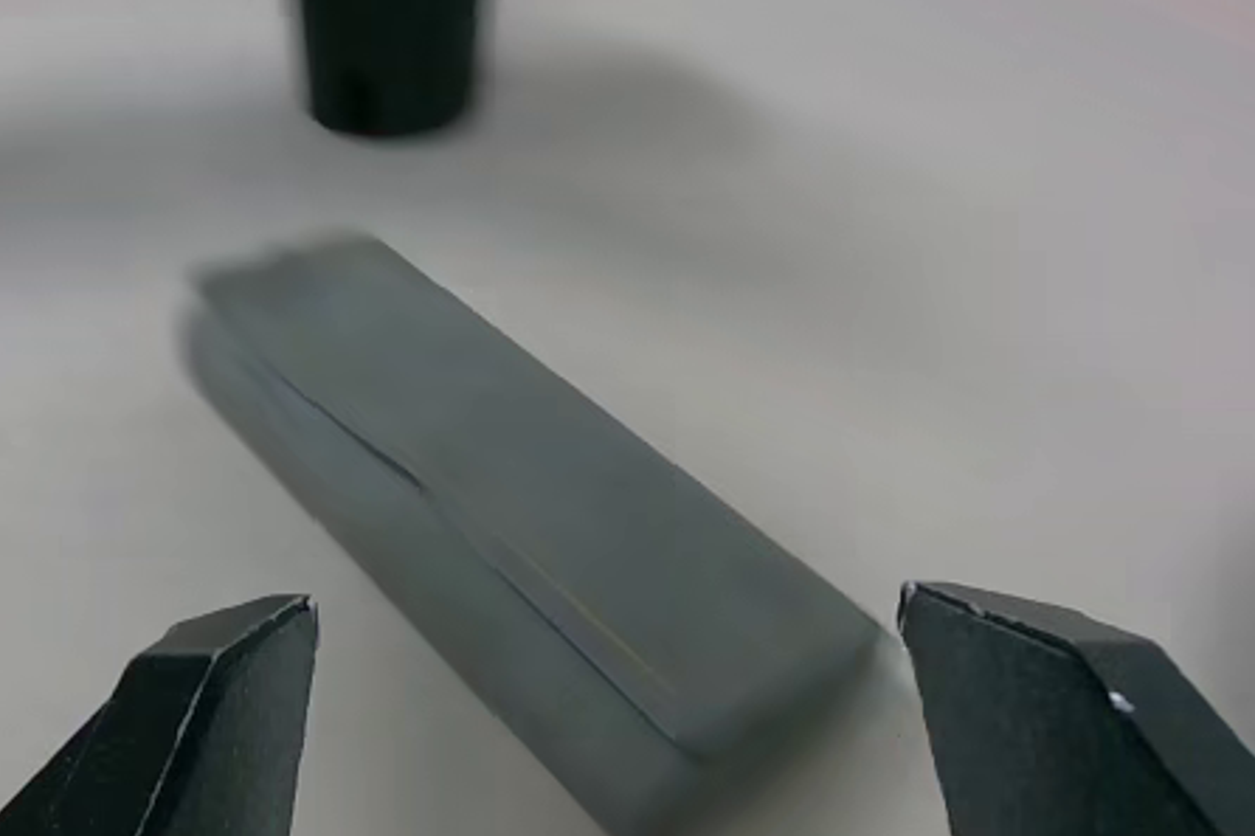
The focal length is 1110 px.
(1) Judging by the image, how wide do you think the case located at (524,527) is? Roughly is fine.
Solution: 5 cm
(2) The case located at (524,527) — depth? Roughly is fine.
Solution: 18 cm
